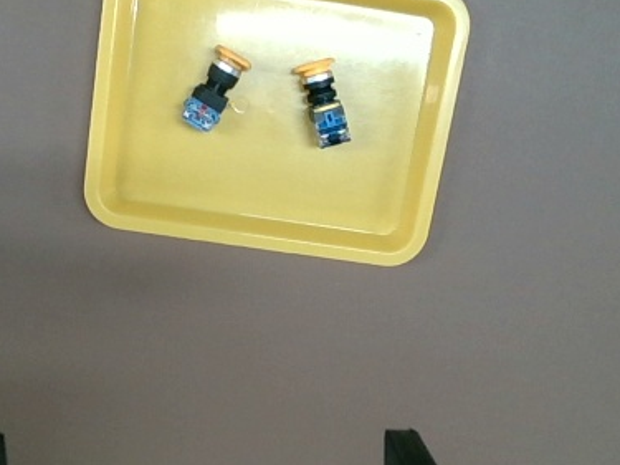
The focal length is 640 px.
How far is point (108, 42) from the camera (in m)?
0.589
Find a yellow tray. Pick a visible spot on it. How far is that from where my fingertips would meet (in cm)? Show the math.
Where the fingertips would meet: at (196, 442), depth ≈ 16.4 cm
Yellow tray: at (252, 182), depth ≈ 63.6 cm
Forward = object depth - fingertip depth = 63.6 - 16.4 = 47.2 cm
Right of the fingertips ≈ 2.4 cm
Down from the fingertips ≈ -8.6 cm
Total distance = √(forward² + right² + down²) = √(47.2² + 2.4² + (-8.6)²) = 48.0 cm
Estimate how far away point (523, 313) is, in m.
0.656
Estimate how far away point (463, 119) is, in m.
0.621
